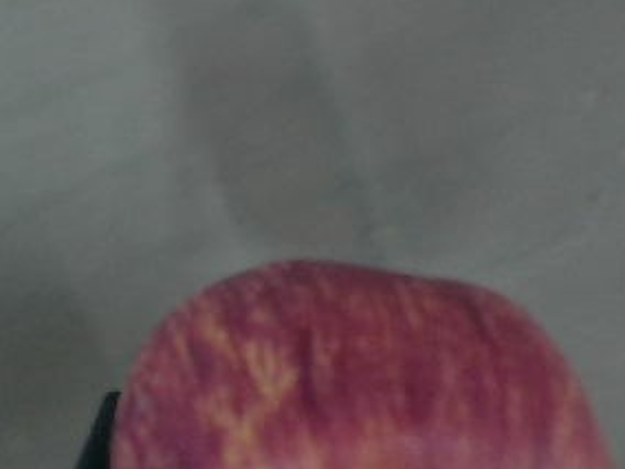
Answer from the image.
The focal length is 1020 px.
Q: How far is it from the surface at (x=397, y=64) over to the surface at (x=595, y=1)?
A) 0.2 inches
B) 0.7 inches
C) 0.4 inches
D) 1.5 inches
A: D)
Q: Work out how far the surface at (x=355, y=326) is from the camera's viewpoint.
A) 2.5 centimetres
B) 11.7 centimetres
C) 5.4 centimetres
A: B)
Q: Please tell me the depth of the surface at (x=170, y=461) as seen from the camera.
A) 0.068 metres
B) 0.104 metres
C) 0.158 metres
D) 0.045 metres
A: B)
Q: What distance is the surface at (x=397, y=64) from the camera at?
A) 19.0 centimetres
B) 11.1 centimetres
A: A)
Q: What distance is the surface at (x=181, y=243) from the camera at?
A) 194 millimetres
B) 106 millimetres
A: A)
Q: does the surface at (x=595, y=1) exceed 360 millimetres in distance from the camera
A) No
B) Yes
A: A)
